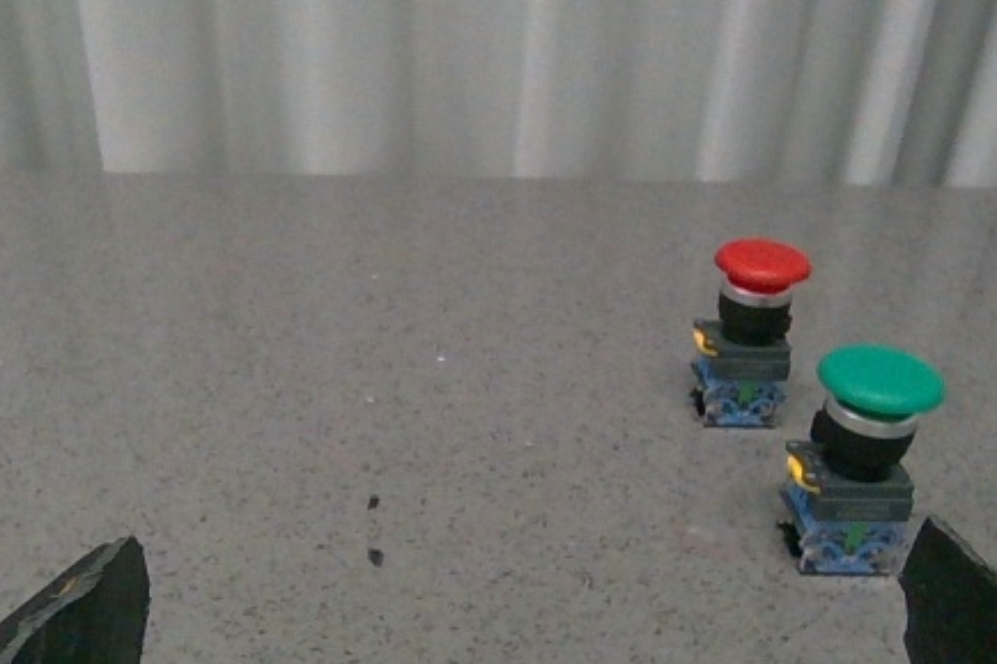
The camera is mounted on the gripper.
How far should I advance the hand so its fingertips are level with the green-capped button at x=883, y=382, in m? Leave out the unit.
0.174

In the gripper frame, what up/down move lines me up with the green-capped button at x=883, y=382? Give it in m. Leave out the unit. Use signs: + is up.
-0.082

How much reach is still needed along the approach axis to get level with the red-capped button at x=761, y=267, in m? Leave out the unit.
0.265

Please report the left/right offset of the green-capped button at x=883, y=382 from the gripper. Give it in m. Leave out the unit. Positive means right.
0.138

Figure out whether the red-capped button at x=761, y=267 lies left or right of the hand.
right

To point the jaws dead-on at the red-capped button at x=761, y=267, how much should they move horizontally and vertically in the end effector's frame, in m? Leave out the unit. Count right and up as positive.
(0.128, -0.082)

